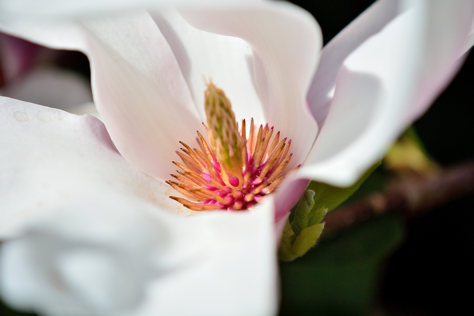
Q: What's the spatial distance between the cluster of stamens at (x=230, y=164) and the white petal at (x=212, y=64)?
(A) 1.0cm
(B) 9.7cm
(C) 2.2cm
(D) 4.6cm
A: (C)
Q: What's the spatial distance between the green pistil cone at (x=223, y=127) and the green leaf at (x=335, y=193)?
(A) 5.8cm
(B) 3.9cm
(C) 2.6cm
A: (C)
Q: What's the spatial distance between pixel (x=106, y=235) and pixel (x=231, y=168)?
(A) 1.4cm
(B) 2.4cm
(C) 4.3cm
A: (C)
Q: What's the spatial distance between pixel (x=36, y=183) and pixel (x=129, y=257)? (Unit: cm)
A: 2.7cm
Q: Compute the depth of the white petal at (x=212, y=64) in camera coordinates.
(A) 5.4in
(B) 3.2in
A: (A)
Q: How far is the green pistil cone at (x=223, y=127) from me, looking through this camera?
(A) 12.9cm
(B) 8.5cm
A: (A)
